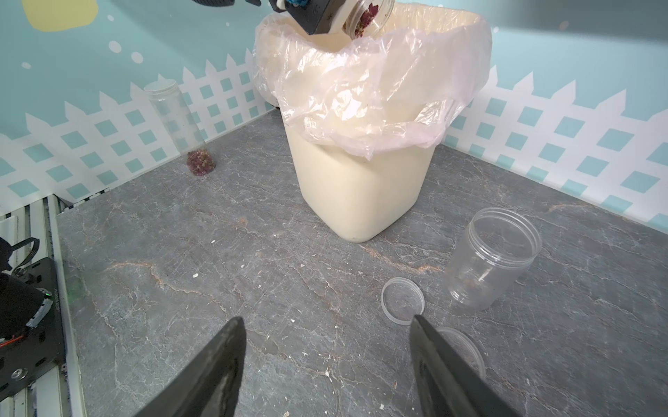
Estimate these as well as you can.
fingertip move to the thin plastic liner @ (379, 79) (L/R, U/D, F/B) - right 36 mm, up 87 mm and forward 131 mm
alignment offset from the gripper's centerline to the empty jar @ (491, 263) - right 163 mm and down 69 mm
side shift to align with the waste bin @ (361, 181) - right 37 mm
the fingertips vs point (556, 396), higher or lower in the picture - higher
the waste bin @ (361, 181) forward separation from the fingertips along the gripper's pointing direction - 198 mm
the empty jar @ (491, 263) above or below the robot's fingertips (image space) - above
